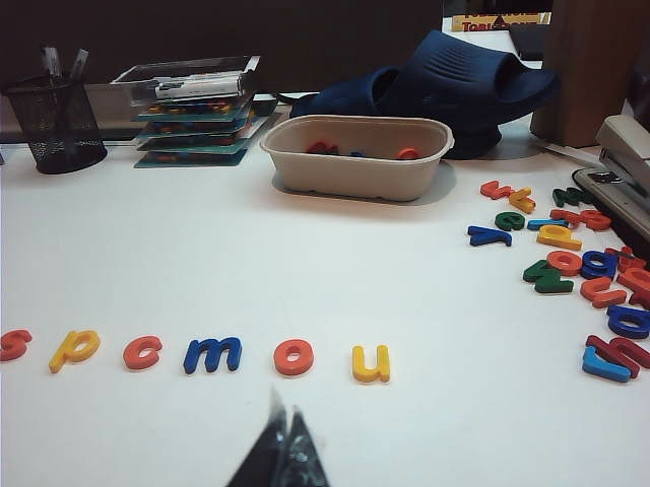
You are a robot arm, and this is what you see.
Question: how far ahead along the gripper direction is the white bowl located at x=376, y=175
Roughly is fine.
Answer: 330 millimeters ahead.

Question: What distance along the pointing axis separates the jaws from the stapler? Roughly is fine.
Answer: About 323 millimeters, forward only.

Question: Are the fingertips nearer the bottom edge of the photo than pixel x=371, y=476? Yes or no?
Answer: No.

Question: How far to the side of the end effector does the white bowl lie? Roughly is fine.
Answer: Should be 44 millimeters to the right.

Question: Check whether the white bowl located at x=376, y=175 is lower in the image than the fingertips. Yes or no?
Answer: No.

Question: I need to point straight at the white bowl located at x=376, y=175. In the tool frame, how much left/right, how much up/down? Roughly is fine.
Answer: You'd move 44 millimeters to the right and 86 millimeters down.

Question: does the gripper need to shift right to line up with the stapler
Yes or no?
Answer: yes

